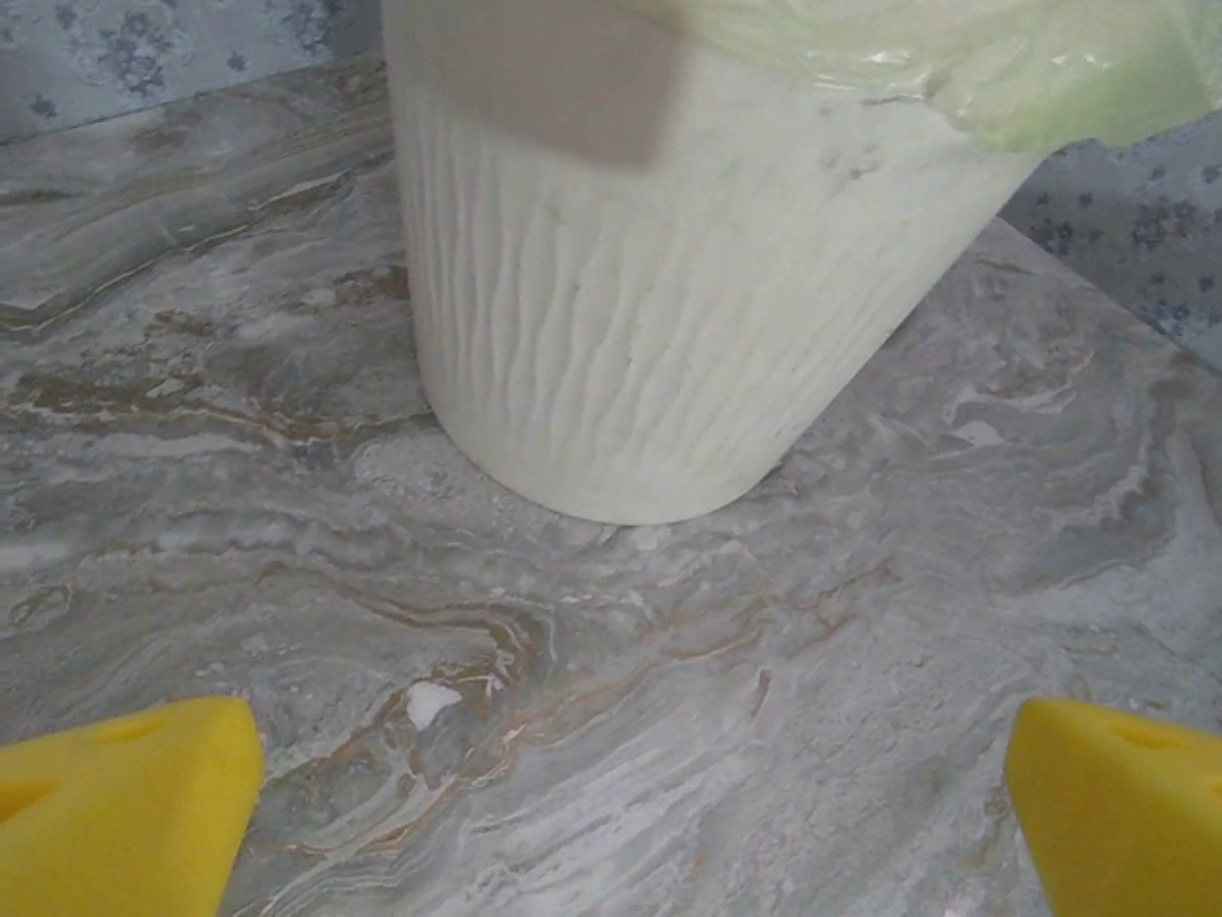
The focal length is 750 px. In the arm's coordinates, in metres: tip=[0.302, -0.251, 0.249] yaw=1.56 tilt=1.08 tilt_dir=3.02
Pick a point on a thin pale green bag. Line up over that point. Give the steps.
Thin pale green bag: at (1028, 75)
Spot straight below the gripper: (504, 910)
Error right in the picture: about 0.084 m
Error up in the picture: about 0.138 m
Picture right, in the arm's axes = (cos(yaw), sin(yaw)) = (cos(1.56), sin(1.56)) = (0.011, 1.000)
Picture up, in the arm's axes = (-sin(yaw), cos(yaw)) = (-1.000, 0.011)
Move = error right * picture right + error up * picture up = 0.084 * (0.011, 1.000) + 0.138 * (-1.000, 0.011) = (-0.137, 0.086) m
New position = tip + move = (0.302, -0.251) + (-0.137, 0.086) = (0.165, -0.165) m
Distance to move = sqrt((-0.137)^2 + 0.086^2) = 0.162 m
Already lined up (within 0.02 m)? 0.162 >= 0.02, so no
